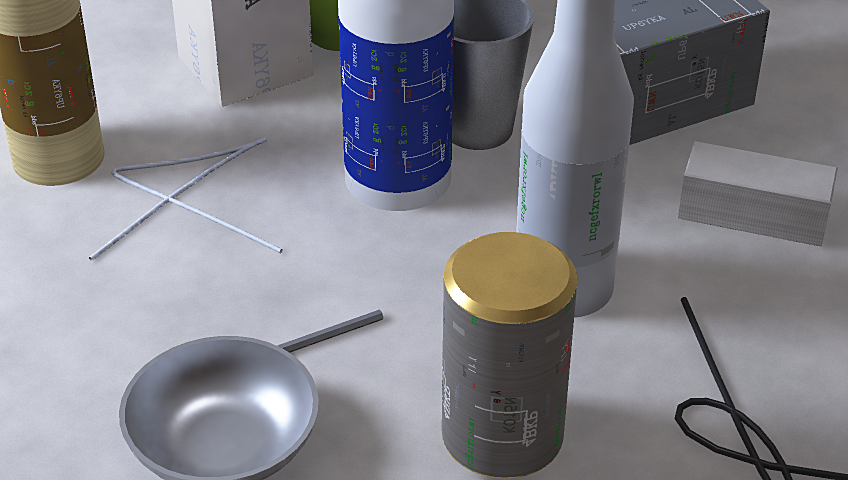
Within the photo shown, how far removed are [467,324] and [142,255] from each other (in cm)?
28.2

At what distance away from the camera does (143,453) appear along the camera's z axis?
83.4cm

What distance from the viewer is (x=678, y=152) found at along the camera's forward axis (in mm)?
1057

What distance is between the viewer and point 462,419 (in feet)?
2.701

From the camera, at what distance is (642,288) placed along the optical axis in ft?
3.140

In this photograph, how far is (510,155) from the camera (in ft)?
3.459

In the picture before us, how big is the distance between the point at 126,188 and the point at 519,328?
14.18 inches

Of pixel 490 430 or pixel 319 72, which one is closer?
pixel 490 430

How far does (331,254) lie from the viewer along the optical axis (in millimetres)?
980

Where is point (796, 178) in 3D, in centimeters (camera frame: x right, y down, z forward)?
(22.8, -3.8, 97.8)

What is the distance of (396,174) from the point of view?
0.991 meters

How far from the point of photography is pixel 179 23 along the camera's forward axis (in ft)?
3.645

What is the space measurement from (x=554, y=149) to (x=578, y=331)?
0.125 m

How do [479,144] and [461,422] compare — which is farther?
[479,144]

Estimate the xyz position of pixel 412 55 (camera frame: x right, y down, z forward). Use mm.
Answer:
(-7, -108, 935)

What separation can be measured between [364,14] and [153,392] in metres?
0.247

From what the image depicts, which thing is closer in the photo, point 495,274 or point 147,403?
point 495,274
